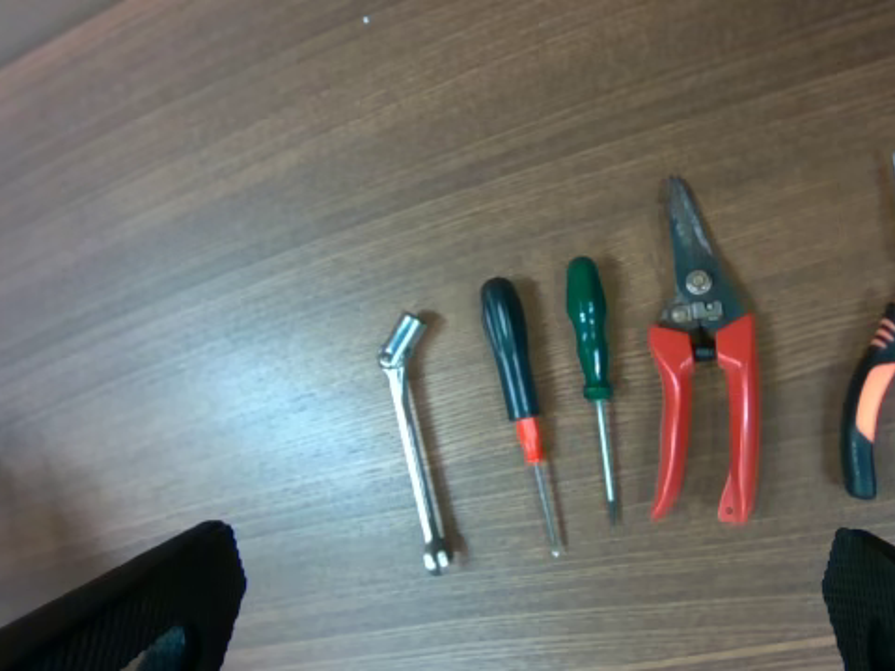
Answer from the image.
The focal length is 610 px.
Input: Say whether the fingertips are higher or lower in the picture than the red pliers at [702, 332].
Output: lower
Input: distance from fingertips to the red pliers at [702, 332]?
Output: 22.3 centimetres
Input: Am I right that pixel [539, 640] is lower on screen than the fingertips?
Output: yes
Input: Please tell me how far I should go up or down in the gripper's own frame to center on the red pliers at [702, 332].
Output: 5.3 centimetres down
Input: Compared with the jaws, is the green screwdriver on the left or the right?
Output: right
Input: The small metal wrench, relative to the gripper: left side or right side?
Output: left
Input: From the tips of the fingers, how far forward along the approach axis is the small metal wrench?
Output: 23.6 centimetres
